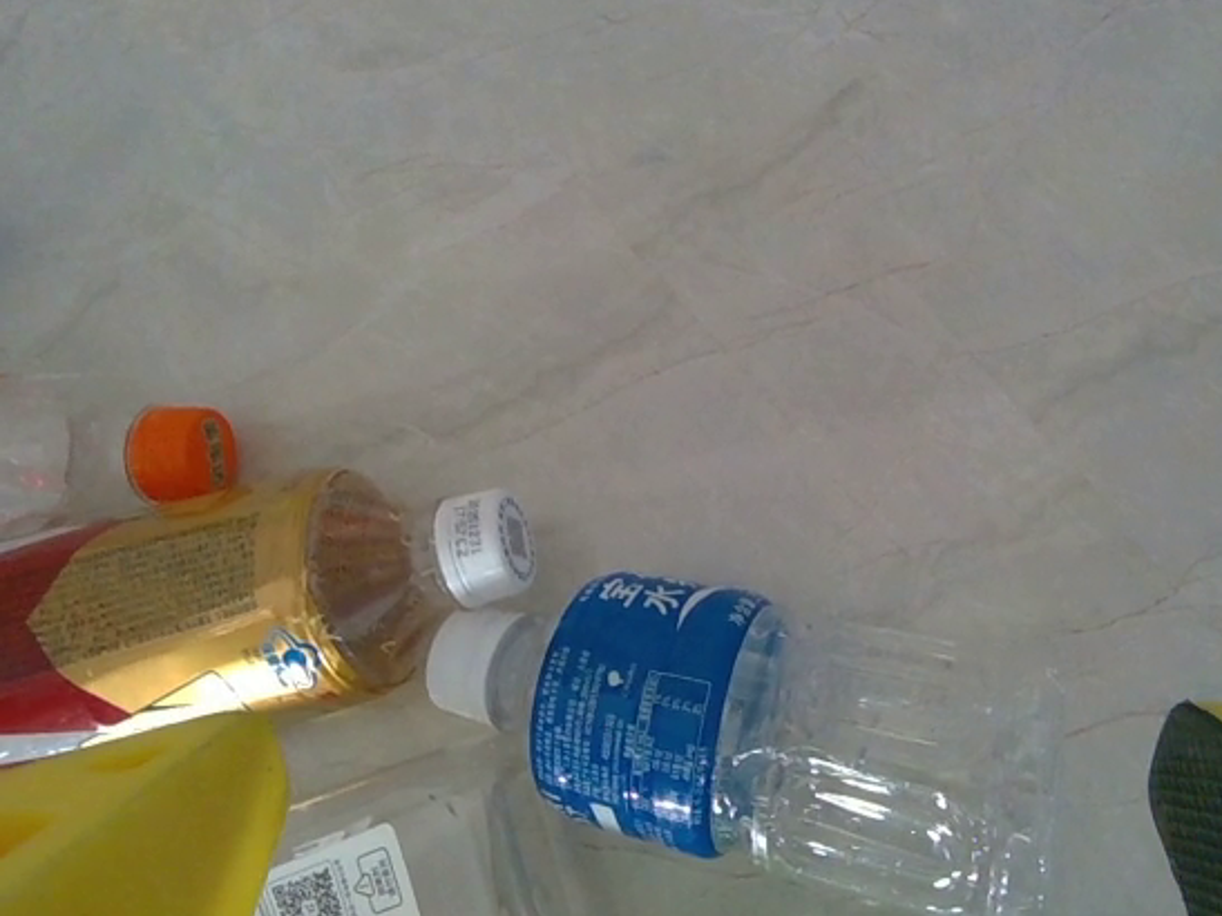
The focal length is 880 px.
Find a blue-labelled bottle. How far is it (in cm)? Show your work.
Position in the image: (698, 720)
Endpoints: (716, 853), (780, 609)
Span in the image = √((780 - 716)² + (853 - 609)²) = 252 px
Real span ≈ 5.8 cm
Distance = focal length × real span / span in the image = 880 × 5.8 / 252 = 20.3 cm
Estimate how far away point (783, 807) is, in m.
0.192
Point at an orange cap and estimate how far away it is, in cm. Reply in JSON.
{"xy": [182, 447], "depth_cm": 27.1}
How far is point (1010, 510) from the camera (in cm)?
25.4
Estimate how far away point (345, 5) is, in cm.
34.1
